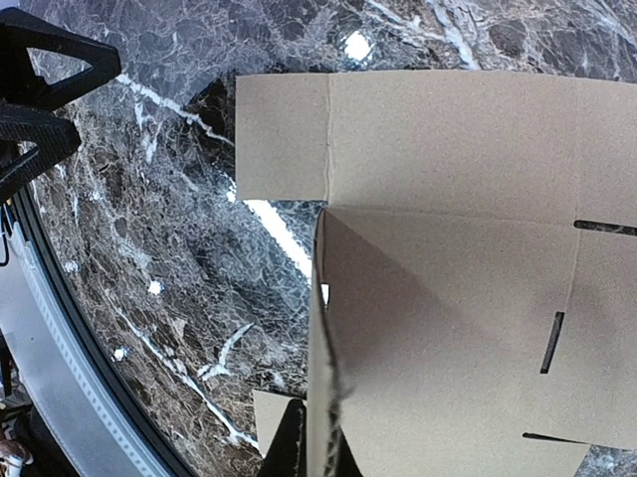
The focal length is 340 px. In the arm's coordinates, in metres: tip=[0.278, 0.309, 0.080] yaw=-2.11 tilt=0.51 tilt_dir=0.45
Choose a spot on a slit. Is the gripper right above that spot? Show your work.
Slit: pixel (558, 320)
Spot straight below the gripper: (369, 330)
Error right in the picture ≈ 0.085 m
Error up in the picture ≈ 0.012 m
Picture right, in the arm's axes = (cos(yaw), sin(yaw)) = (cos(-2.11), sin(-2.11)) = (-0.513, -0.858)
Picture up, in the arm's axes = (-sin(yaw), cos(yaw)) = (0.858, -0.513)
Move = error right · picture right + error up · picture up = 0.085 · (-0.513, -0.858) + 0.012 · (0.858, -0.513) = (-0.033, -0.079) m
New position = tip + move = (0.278, 0.309) + (-0.033, -0.079) = (0.245, 0.230) m
Distance to move = √((-0.033)² + (-0.079)²) = 0.086 m
Lined up (within 0.02 m)? 0.086 ≥ 0.02, so no
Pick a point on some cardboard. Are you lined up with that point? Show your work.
Cardboard: pixel (456, 178)
Spot straight below the gripper: (369, 330)
Error right in the picture ≈ 0.034 m
Error up in the picture ≈ 0.068 m
Picture right, in the arm's axes = (cos(yaw), sin(yaw)) = (cos(-2.11), sin(-2.11)) = (-0.513, -0.858)
Picture up, in the arm's axes = (-sin(yaw), cos(yaw)) = (0.858, -0.513)
Move = error right · picture right + error up · picture up = 0.034 · (-0.513, -0.858) + 0.068 · (0.858, -0.513) = (0.041, -0.064) m
New position = tip + move = (0.278, 0.309) + (0.041, -0.064) = (0.319, 0.245) m
Distance to move = √(0.041² + (-0.064)²) = 0.076 m
Lined up (within 0.02 m)? 0.076 ≥ 0.02, so no
